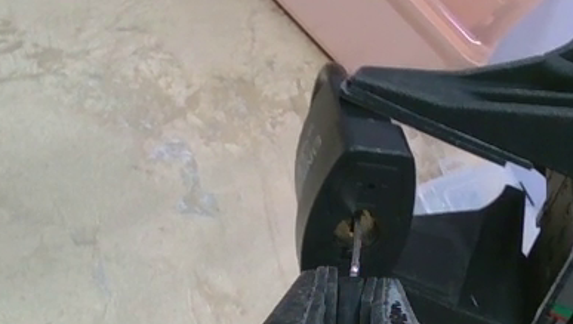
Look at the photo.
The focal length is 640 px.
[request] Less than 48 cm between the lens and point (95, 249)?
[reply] yes
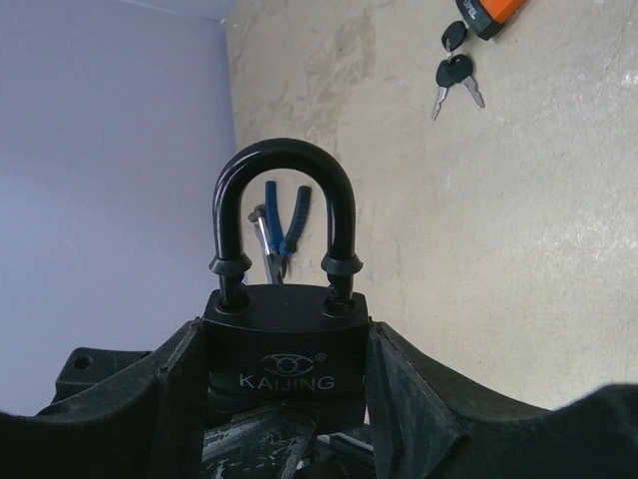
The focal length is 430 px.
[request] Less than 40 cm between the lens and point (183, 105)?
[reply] no
